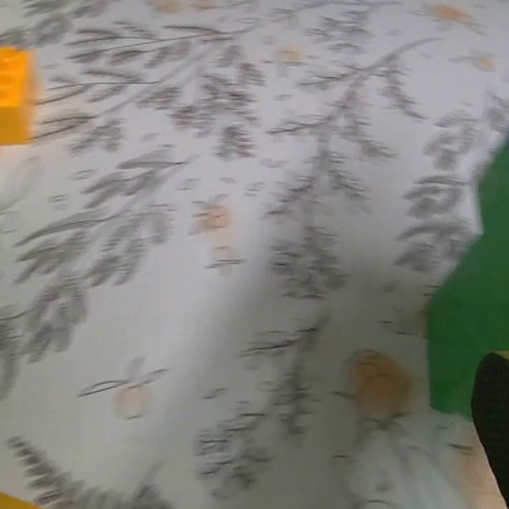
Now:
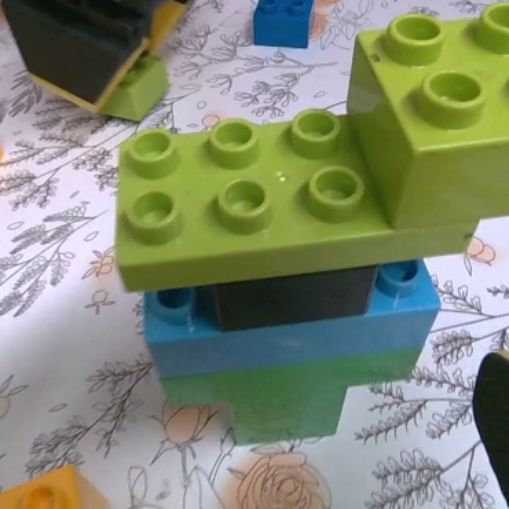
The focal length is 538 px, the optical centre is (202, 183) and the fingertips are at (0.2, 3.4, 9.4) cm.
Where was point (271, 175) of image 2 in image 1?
out of view
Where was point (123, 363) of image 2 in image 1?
[278, 332]
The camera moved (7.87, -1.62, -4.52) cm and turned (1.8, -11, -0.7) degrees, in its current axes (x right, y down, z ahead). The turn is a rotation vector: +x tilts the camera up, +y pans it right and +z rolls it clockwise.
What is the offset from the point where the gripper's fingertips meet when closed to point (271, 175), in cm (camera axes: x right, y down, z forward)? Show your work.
Same point in image 1: out of view, so can't triangulate
Estimated depth ≈ 10.1 cm
Right of the camera = (x − centre x) × depth / focal length = (271 − 202) × 10.1 / 538 = 1.3 cm
Down from the camera = (y − centre y) × depth / focal length = (175 − 183) × 10.1 / 538 = -0.2 cm
Offset = (right, down, depth) − fingertips = (1.3, -0.2, 10.1) − (0.2, 3.4, 9.4) = (1.1, -3.6, 0.7) cm
Between the fingers? no
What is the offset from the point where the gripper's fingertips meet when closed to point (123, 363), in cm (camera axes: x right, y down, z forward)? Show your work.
Same point in image 1: (278, 332)
Lens distortion: small
Corrected for the turn = (278, 332) rotated by (-1.8, 11, 0.7) degrees = (387, 360)
Disparity in x = 387 − 123 = 264 px
Pixels from centre = 387 − 202 = 185 px
Depth = (focal length × move right − pixels from centre × move ahead) / disparity = (538 × 7.87 − 185 × (-4.52)) / 264 = (4234.06 − (-836.2)) / 264 = 5070.26 / 264 = 19.2 cm
Right of the camera = (x − centre x) × depth / focal length = (123 − 202) × 19.2 / 538 = -2.8 cm
Down from the camera = (y − centre y) × depth / focal length = (363 − 183) × 19.2 / 538 = 6.4 cm
Offset = (right, down, depth) − fingertips = (-2.8, 6.4, 19.2) − (0.2, 3.4, 9.4) = (-3.0, 3.0, 9.8) cm
Between the fingers? no
